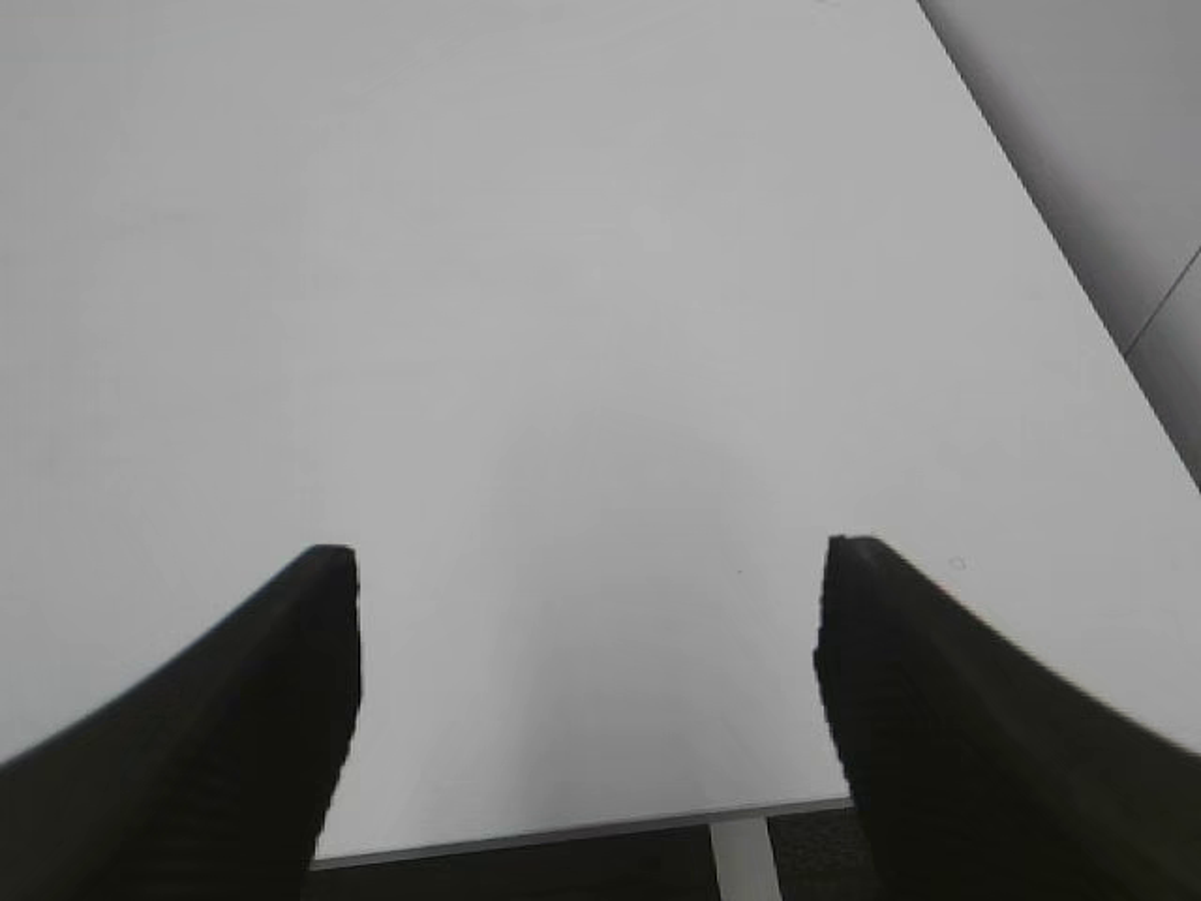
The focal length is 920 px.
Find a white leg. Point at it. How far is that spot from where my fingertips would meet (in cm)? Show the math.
Where the fingertips would meet: at (595, 609), depth ≈ 12.1 cm
White leg: at (742, 855), depth ≈ 34.0 cm
Forward = object depth − fingertip depth = 34.0 − 12.1 = 21.9 cm
Right of the fingertips ≈ 5.2 cm
Down from the fingertips ≈ 13.5 cm
Total distance = √(forward² + right² + down²) = √(21.9² + 5.2² + 13.5²) = 26.2 cm
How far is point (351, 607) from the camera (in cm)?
11.6
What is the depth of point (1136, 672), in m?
0.361
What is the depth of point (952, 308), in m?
0.470
